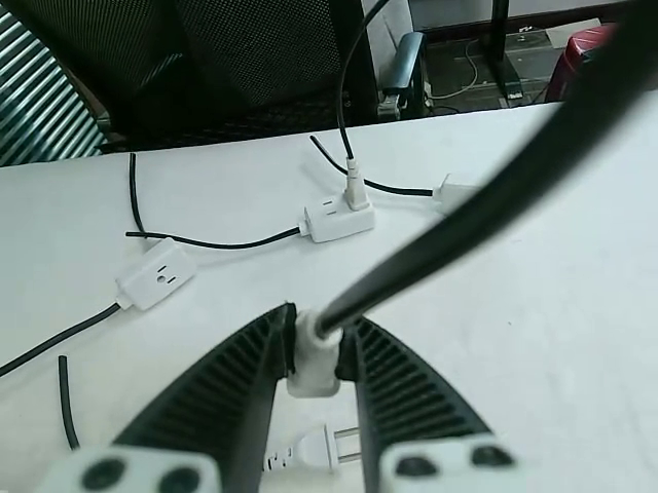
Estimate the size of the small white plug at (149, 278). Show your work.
True span ~ 5.3 cm
Edge pixels: (118, 303), (184, 252)
Span in the image = sqrt((184 - 118)**2 + (303 - 252)**2) = 83 px
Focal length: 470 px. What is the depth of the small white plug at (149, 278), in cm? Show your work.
Distance = focal length * true span / span in the image = 470 * 5.3 / 83 = 30.0 cm
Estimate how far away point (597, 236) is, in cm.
28.8
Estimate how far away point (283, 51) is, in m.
0.536
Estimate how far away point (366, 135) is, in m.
0.395
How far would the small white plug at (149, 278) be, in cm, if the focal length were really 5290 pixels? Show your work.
Distance = focal length * true span / span in the image = 5290 * 5.3 / 83 = 337.8 cm
